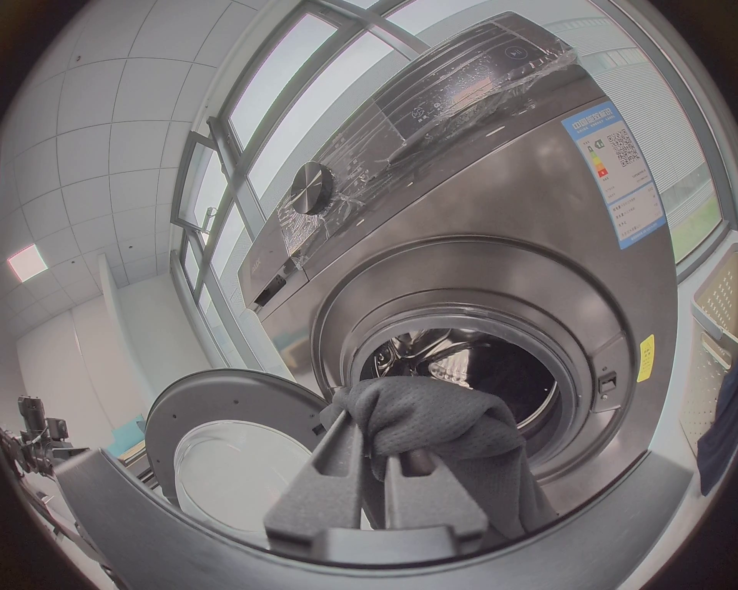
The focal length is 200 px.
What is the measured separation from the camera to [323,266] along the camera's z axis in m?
0.24

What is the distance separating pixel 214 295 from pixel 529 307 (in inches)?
120.52

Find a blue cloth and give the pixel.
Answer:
(722, 438)

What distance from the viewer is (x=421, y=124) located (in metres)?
0.13

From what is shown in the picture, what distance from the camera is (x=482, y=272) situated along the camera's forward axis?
16.2 centimetres

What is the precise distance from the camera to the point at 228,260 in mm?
2002

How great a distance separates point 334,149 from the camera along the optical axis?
182mm

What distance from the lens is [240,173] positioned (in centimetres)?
139.3

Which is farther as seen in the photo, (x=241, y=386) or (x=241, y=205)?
(x=241, y=205)

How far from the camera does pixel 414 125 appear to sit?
133 millimetres

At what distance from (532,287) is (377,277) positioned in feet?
0.49

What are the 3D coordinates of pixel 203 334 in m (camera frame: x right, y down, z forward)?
(-2.952, 0.714, 2.886)

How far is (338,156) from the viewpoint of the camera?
0.18 meters

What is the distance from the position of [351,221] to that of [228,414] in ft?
1.16

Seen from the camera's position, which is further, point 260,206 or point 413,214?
point 260,206

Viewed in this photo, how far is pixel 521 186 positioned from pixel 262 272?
34.9cm

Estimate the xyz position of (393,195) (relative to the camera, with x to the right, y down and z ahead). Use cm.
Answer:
(2.2, -9.0, 16.9)

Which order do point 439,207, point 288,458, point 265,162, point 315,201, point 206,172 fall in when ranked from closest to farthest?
point 439,207 → point 315,201 → point 288,458 → point 265,162 → point 206,172
